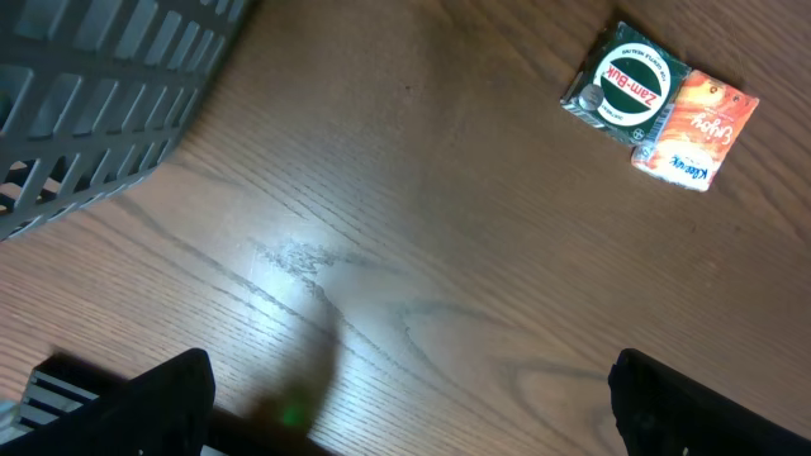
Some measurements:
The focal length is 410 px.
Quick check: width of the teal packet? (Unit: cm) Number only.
7

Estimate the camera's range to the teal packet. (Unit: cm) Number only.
29

